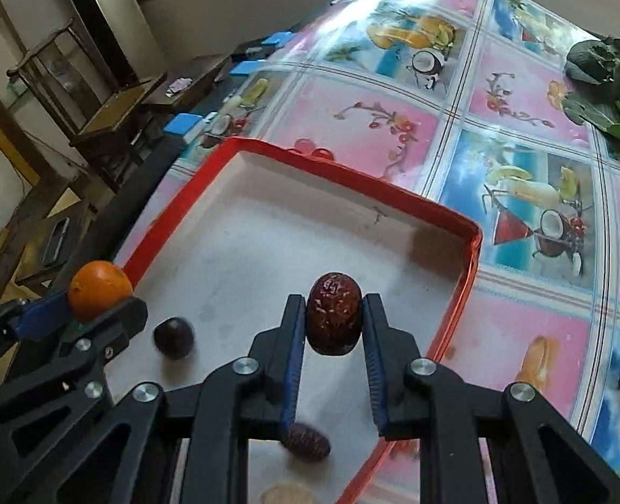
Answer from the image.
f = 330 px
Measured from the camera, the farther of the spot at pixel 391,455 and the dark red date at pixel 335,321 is the spot at pixel 391,455.
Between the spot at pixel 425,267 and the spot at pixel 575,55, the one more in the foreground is the spot at pixel 425,267.
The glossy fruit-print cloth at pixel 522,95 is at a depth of 25cm.
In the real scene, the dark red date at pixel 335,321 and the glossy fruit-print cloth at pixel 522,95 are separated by 31cm, point to point.
